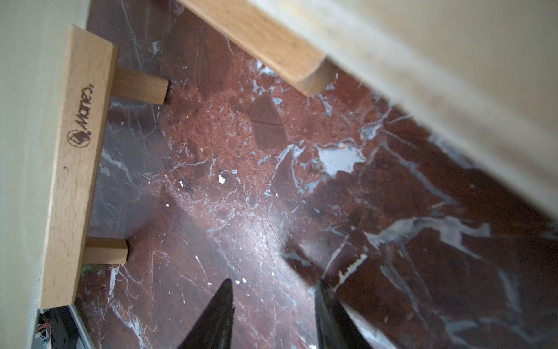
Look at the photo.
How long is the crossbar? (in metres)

Judging from the image, the crossbar is about 0.187 m long.

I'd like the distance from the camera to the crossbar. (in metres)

Relative to the camera, the crossbar sits at a depth of 0.126 m.

